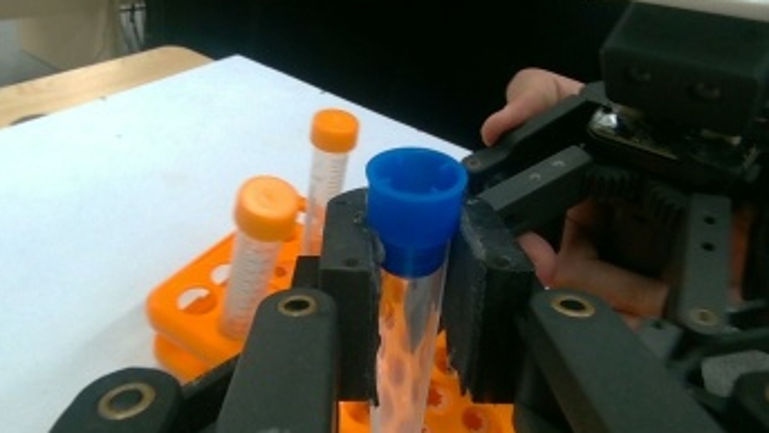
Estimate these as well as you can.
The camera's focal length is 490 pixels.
1. To slide the orange-capped tube at (265,198) to the nearest side edge of the photo, which way should it move, left or right?
left
2. Would the horizontal pixel coordinate of the centre be smaller than that of the orange-capped tube at (265,198)?
no
3. If this scene were split into depth-ordered layers for compositing, would the layer for the blue-capped tube at (415,176) sit below the layer for the orange cap at (335,122)?
no
4. If the picture loses rows of pixels from its top, does the orange cap at (335,122) outlast the orange-capped tube at (265,198)?
no
5. If the two were slid sideways, each keeping its distance from the camera, until they overlapped in the picture, which of the orange cap at (335,122) or the blue-capped tube at (415,176) would be partly hidden?
the orange cap
